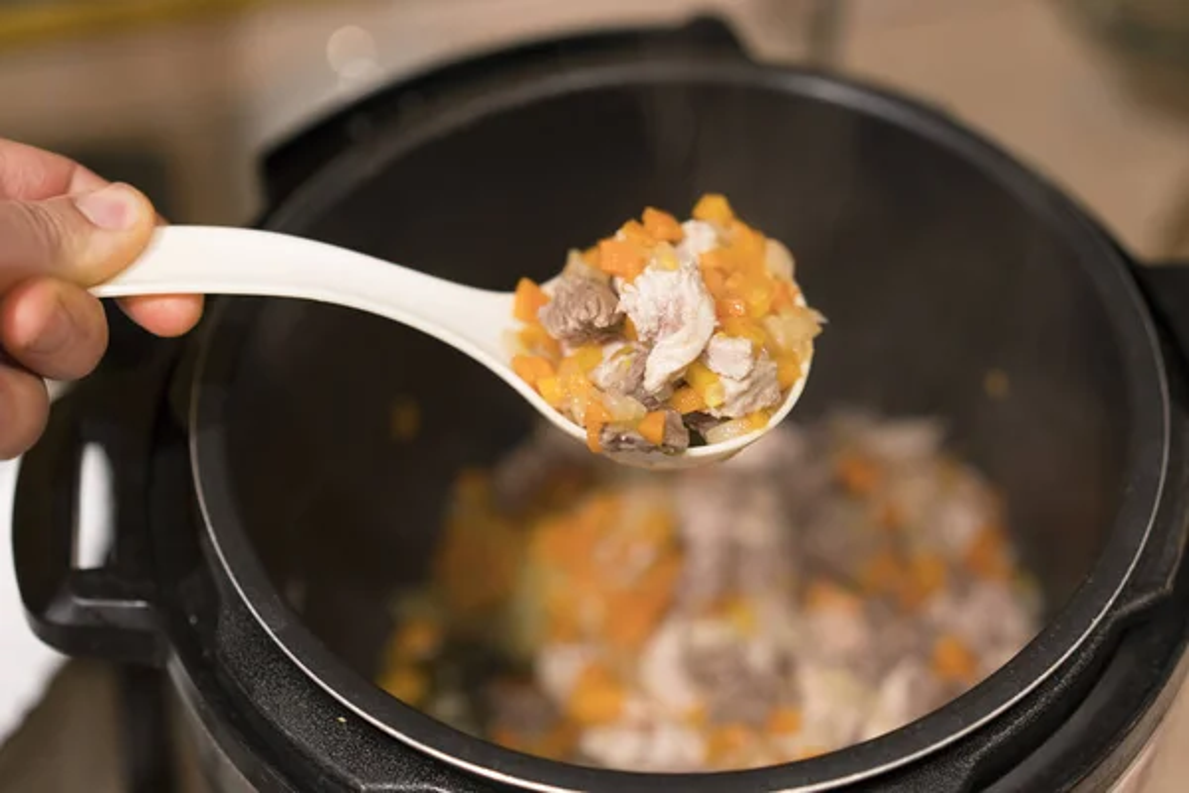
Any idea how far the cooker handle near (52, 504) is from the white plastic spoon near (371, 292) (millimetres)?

93 mm

